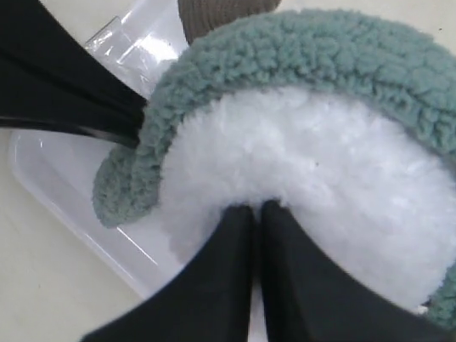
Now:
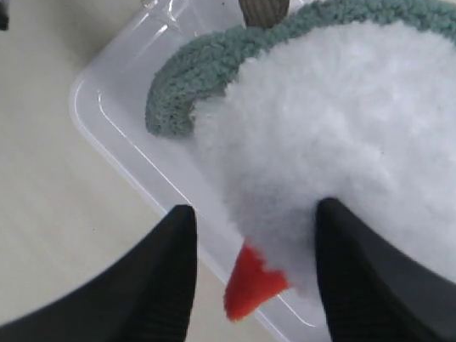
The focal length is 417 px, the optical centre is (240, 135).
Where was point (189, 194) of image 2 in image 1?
[141, 242]
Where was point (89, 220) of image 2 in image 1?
[34, 277]
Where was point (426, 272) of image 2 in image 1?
on the gripper
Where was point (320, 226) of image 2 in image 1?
on the gripper
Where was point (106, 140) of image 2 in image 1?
[50, 190]
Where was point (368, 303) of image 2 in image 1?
on the gripper
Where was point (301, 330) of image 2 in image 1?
out of view
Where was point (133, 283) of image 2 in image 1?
on the gripper
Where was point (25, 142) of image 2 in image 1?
out of view
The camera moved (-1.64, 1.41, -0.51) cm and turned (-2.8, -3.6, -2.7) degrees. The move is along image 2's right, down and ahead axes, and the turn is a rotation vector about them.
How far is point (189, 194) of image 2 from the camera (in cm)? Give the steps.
In image 1: (141, 242)
Lens distortion: small
Without the rotation = (141, 242) rotated by (2.8, 3.6, 2.7) degrees = (165, 215)
Shift in x = 165 - 189 = -24 px
Pixels from centre = 165 - 240 = -75 px
Depth = (focal length * move right - pixels from centre * move ahead) / shift = (417 * (-1.64) - (-75) * (-0.51)) / (-24) = (-683.88 - 38.25) / (-24) = -722.13 / (-24) = 30.1 cm
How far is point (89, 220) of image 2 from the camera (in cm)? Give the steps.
In image 1: (34, 277)
Lens distortion: small
Without the rotation = (34, 277) rotated by (2.8, 3.6, 2.7) degrees = (63, 242)
Shift in x = 63 - 89 = -26 px
Pixels from centre = 63 - 240 = -177 px
Depth = (focal length * move right - pixels from centre * move ahead) / shift = (417 * (-1.64) - (-177) * (-0.51)) / (-26) = (-683.88 - 90.27) / (-26) = -774.15 / (-26) = 29.8 cm
